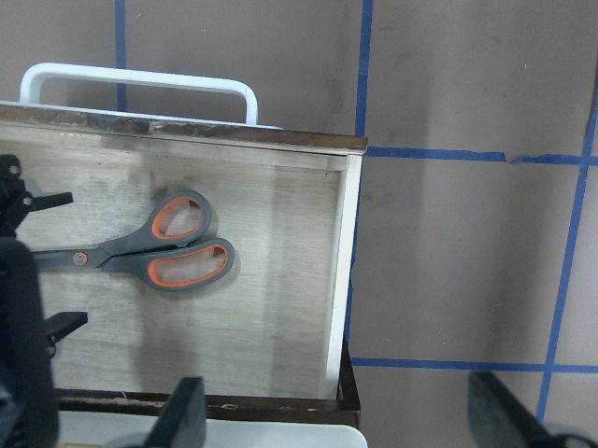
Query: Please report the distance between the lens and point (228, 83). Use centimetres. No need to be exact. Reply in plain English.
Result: Its depth is about 31 centimeters.
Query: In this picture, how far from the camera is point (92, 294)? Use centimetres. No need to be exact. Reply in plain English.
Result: I'd estimate 36 centimeters.
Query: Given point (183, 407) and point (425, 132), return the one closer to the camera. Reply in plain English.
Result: Point (183, 407) is closest.
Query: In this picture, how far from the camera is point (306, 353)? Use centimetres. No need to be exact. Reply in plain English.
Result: About 37 centimeters from the camera.
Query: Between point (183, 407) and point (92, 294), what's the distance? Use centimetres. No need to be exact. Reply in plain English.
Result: I'd say 28 centimeters.
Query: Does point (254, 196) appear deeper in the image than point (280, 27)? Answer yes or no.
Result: no
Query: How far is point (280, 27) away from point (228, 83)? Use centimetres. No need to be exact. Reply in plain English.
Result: Looks like 16 centimeters.
